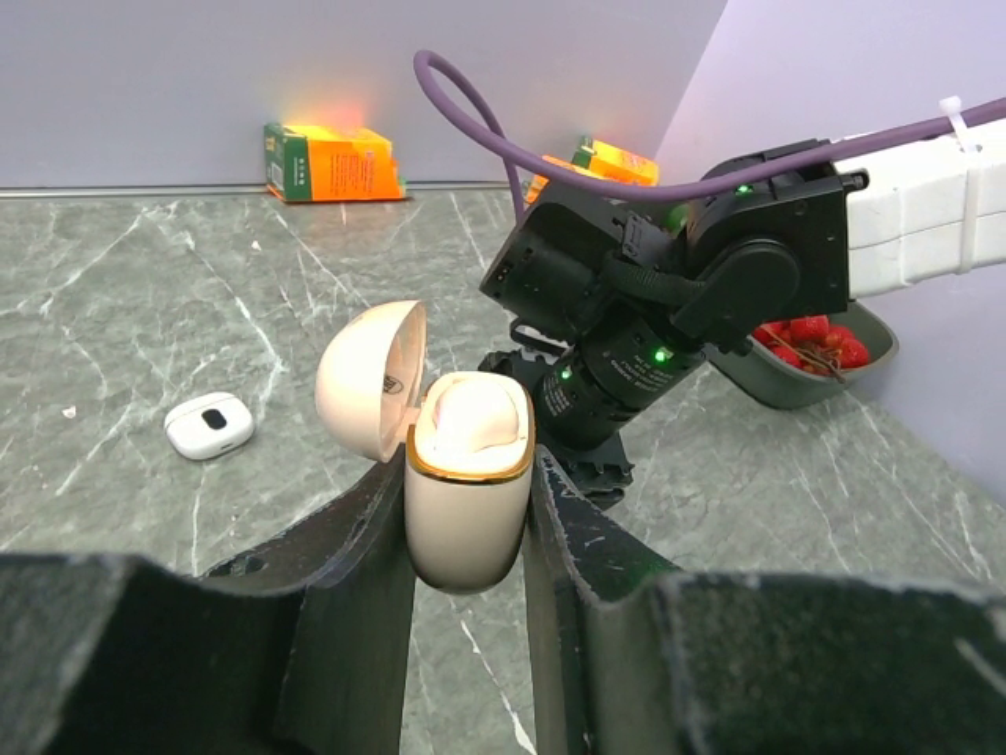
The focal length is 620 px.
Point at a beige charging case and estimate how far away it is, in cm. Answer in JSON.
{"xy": [466, 499], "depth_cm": 9.8}
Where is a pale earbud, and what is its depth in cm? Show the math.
Location: (477, 416)
Endpoints: (434, 416), (517, 416)
Size in pixels = 517 - 434 = 83 px
Actual size ~ 1.4 cm
Depth = focal length * actual size / size in pixels = 620 * 1.4 / 83 = 10.5 cm
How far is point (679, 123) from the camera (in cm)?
94.0
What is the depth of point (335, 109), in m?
0.704
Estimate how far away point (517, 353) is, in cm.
40.0
